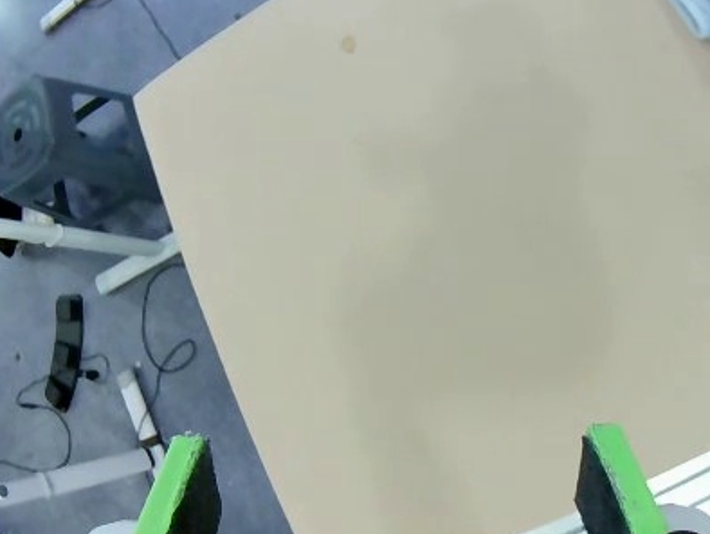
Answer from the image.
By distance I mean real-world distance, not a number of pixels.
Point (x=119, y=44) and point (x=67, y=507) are 148.0 cm apart.
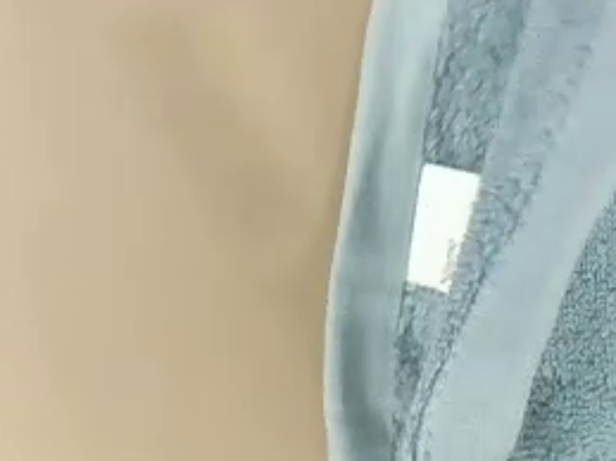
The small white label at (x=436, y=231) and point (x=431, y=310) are 2.0 cm apart.
